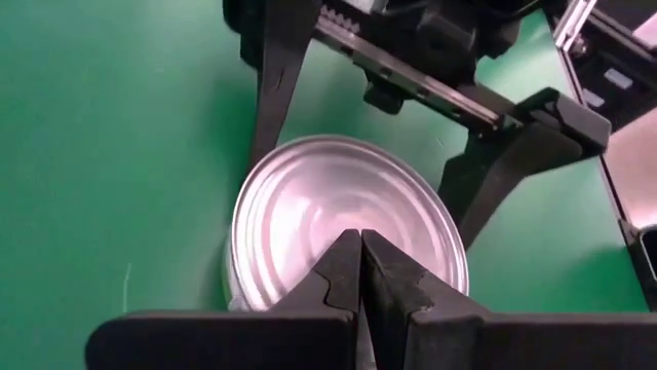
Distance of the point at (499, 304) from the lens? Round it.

roughly 0.15 m

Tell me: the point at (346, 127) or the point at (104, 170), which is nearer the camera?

the point at (104, 170)

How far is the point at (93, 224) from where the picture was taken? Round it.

roughly 0.10 m

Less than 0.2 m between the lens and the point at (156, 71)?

yep

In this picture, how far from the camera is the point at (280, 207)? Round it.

roughly 0.10 m

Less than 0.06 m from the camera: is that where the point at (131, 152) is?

nope

